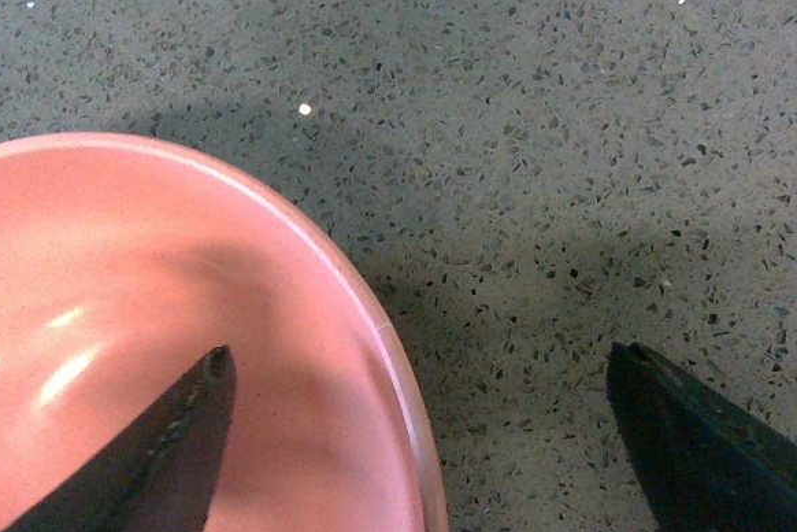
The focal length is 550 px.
Question: I need the offset from my fingertips to the pink bowl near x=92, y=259 along my own left/right, up/down and forward/back axes. Reply in plain English.
Answer: To get to the pink bowl: 71mm to the left, 0mm up and 33mm forward.

